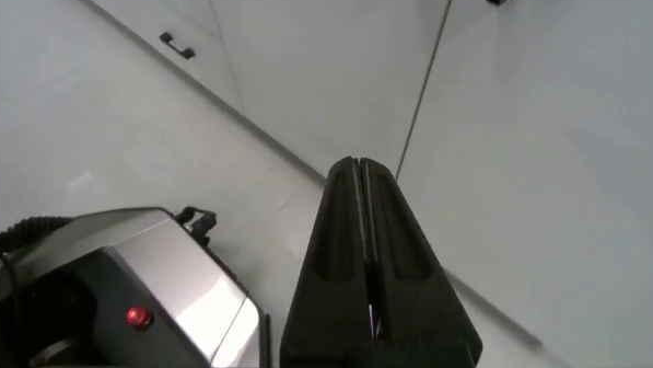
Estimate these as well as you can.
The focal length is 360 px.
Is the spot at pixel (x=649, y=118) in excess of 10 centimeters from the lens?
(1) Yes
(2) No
(1)
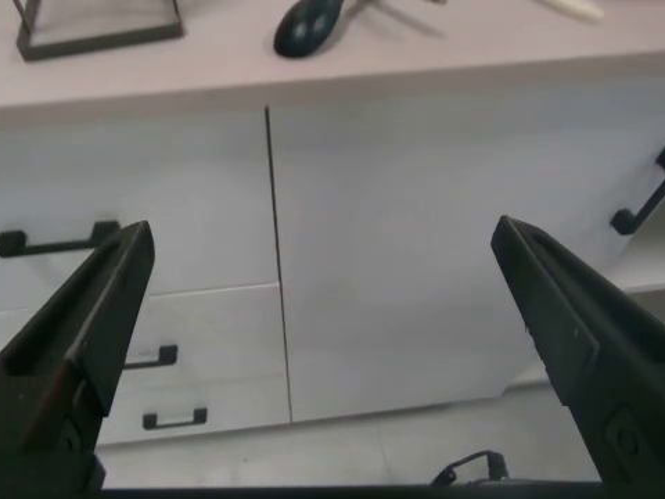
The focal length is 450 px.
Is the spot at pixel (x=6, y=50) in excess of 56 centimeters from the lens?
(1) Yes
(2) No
(2)
